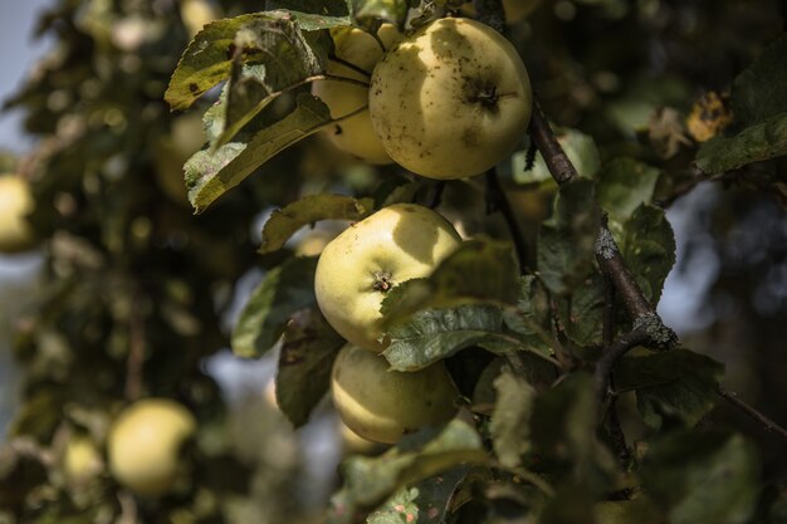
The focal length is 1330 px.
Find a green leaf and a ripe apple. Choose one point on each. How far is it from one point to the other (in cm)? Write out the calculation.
Green leaf: pixel (249, 49), depth ≈ 57.4 cm
Ripe apple: pixel (450, 99), depth ≈ 59.1 cm
Offset across the image ≈ 8.9 cm
Depth offset = 59.1 − 57.4 = 1.7 cm
Straight-line distance = √(offset across the image² + depth offset²) = √(8.9² + 1.7²) = 9.1 cm
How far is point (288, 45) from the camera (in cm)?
58.4
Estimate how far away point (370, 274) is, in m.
0.613
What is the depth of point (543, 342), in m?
0.569
